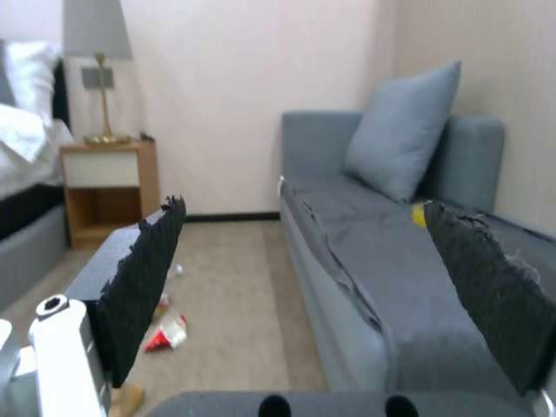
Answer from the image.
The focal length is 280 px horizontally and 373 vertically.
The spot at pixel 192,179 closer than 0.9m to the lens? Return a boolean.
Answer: False
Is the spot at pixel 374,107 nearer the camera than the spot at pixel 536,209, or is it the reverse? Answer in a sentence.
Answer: Between the spot at pixel 374,107 and the spot at pixel 536,209, the one that comes first in depth is the spot at pixel 536,209.
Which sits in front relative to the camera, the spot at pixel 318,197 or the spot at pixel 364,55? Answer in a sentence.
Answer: Checking the spot at pixel 318,197 against the spot at pixel 364,55, the one with less depth is the spot at pixel 318,197.
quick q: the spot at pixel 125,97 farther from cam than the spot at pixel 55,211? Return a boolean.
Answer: True
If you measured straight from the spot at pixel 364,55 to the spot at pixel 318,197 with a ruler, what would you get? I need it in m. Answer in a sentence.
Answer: A straight line from the spot at pixel 364,55 to the spot at pixel 318,197 would be 1.05m long.
